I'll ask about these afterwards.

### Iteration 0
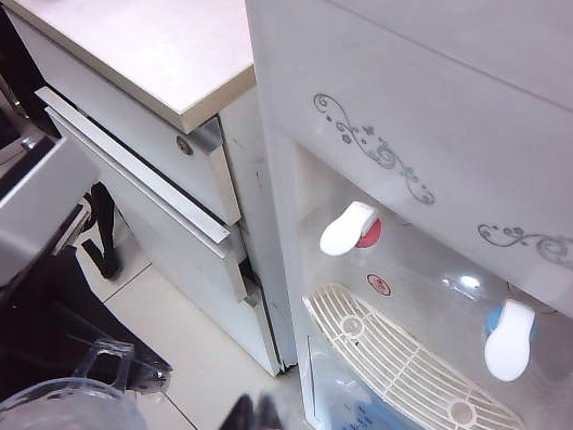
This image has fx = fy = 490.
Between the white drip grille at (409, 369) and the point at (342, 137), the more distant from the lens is the white drip grille at (409, 369).

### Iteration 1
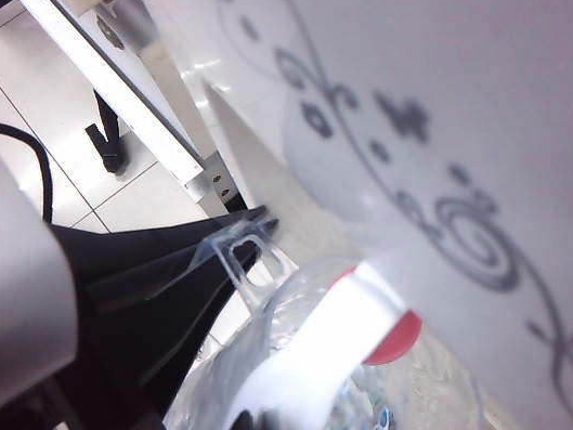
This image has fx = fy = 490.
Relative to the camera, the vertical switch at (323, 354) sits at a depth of 9.5 cm.
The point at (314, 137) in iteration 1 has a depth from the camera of 7.4 cm.

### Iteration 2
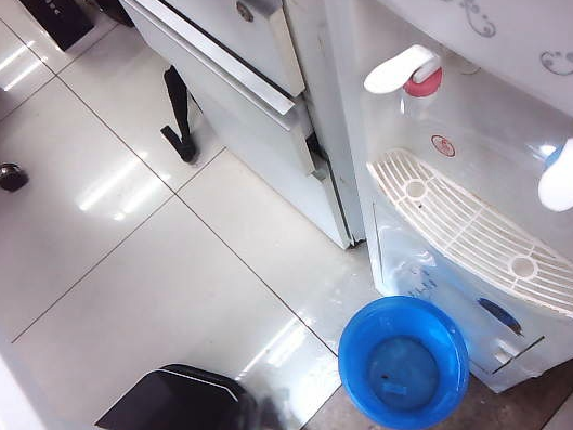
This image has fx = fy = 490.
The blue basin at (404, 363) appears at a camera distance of 90.8 cm.
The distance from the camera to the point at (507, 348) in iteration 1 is 6.7 cm.
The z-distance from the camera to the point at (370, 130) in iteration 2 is 45.9 cm.
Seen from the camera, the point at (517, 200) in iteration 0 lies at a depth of 21.0 cm.
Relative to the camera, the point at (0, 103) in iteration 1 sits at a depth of 124.5 cm.
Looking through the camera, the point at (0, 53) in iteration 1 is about 130.4 cm away.
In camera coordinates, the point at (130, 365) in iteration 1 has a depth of 14.6 cm.
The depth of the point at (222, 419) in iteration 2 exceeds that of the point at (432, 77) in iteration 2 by 68.1 cm.
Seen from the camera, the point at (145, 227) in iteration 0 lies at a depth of 90.6 cm.
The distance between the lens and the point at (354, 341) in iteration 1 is 9.7 cm.
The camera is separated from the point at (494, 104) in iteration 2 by 33.4 cm.
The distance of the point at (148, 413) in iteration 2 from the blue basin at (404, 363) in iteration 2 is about 52.9 cm.
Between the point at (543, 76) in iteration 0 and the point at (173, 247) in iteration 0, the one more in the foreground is the point at (543, 76) in iteration 0.
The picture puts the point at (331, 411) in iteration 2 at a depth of 98.4 cm.
